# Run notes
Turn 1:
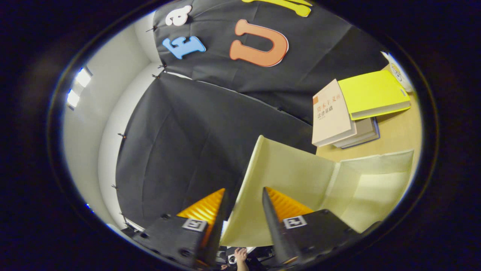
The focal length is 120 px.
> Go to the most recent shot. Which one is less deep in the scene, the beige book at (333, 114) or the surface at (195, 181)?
beige book at (333, 114)
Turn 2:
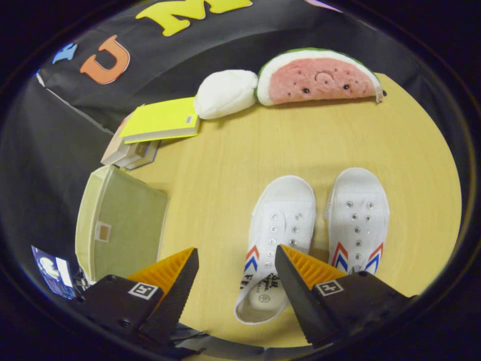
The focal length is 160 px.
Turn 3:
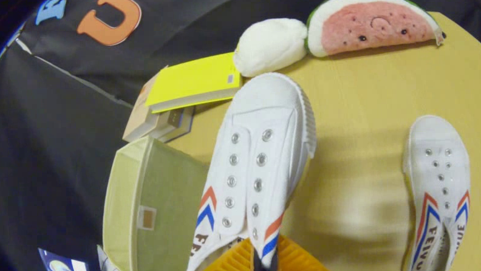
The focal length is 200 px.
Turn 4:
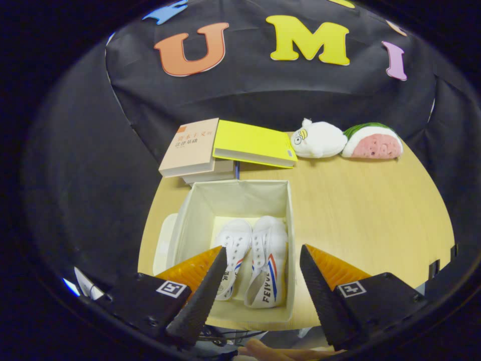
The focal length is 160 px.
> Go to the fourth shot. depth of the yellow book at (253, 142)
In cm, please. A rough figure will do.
50
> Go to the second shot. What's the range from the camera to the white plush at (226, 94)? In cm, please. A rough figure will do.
31
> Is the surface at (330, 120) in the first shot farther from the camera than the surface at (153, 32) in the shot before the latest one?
no
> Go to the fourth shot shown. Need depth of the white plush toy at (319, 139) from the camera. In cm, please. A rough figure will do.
45
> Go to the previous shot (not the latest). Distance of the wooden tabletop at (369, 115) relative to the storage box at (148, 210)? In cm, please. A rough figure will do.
38
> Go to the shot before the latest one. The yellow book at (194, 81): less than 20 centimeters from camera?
no
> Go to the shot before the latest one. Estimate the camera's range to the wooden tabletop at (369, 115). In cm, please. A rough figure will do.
26
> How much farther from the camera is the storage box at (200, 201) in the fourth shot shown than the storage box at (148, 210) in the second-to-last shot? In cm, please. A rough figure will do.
11
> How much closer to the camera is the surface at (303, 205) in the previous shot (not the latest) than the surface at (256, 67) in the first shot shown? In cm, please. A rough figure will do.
32
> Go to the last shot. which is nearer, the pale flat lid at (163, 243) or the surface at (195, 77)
pale flat lid at (163, 243)
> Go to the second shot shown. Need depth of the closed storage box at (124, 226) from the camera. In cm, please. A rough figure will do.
24
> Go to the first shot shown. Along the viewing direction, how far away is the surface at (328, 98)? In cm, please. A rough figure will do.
38
